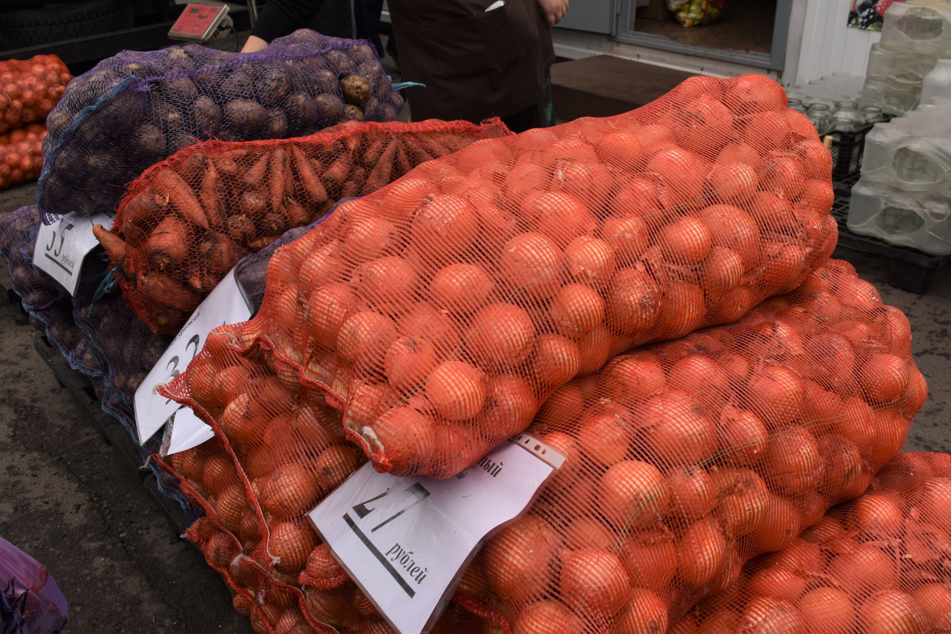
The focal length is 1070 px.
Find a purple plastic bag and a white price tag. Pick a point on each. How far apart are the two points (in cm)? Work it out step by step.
Purple plastic bag: pixel (199, 109), depth: about 148.2 cm
White price tag: pixel (186, 351), depth: about 141.0 cm
Offset in the image plane: about 33.4 cm
Depth offset = 148.2 - 141.0 = 7.2 cm
Distance = sqrt(offset in the image plane^2 + depth offset^2) = sqrt(33.4^2 + 7.2^2) = 34.2 cm
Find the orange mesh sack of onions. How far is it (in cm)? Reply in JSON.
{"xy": [546, 265], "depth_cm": 112.9}
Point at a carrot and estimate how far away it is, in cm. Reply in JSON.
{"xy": [212, 196], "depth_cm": 142.5}
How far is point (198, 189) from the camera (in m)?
1.430
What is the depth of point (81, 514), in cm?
174.9
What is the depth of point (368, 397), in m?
1.072
